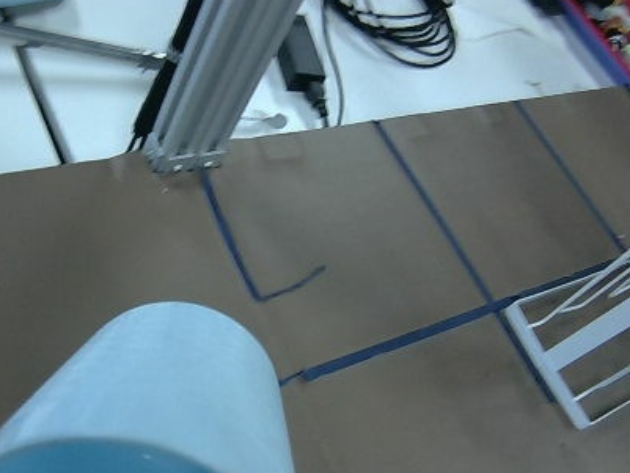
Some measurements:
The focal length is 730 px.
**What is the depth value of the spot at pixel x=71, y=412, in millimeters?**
130 mm

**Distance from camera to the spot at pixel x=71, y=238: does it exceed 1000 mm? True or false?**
false

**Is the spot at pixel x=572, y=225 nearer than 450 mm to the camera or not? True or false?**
false

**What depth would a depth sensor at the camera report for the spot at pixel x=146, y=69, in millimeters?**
786 mm

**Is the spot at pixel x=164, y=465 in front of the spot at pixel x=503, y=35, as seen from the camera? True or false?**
true

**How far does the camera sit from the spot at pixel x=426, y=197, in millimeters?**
777 mm

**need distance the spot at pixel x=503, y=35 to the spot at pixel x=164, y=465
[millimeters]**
1116 mm

